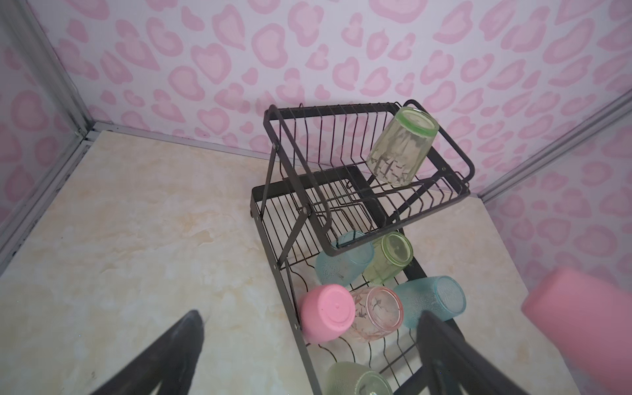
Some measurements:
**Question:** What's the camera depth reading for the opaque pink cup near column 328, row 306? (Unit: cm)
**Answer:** 30.8 centimetres

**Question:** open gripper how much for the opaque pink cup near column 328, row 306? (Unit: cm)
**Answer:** 8.3 centimetres

